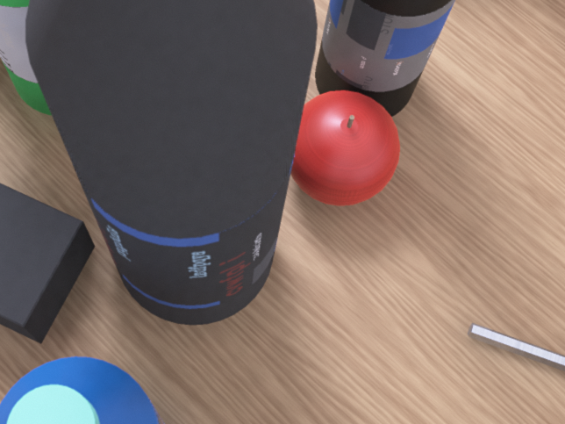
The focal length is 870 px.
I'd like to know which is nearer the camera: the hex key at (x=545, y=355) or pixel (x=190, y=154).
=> pixel (x=190, y=154)
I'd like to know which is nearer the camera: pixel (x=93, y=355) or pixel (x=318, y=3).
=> pixel (x=93, y=355)
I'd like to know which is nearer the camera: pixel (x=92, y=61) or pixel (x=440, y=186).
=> pixel (x=92, y=61)
